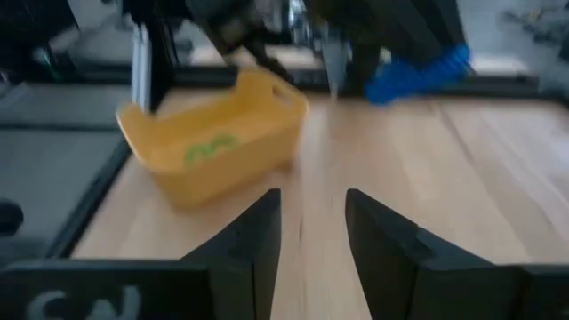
deeper of point (451,115) and point (401,238): Point (451,115).
point (514,138) / point (20,176) distance: 70.0 cm.
point (161,76) observed depth: 50.6 cm.
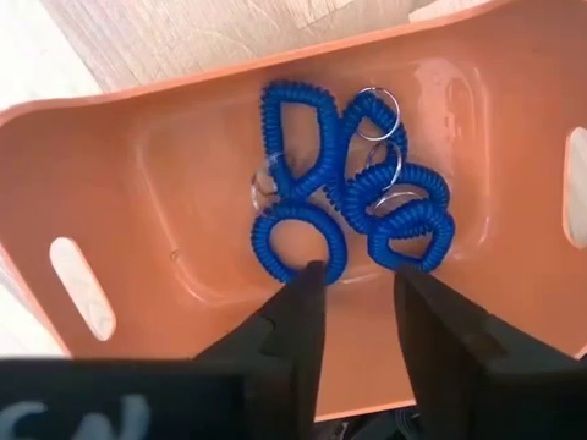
deeper of point (446,61) and point (234,254): Point (234,254).
point (234,254) / point (453,186) distance: 12.2 cm.
point (435,292) observed depth: 8.2 cm.
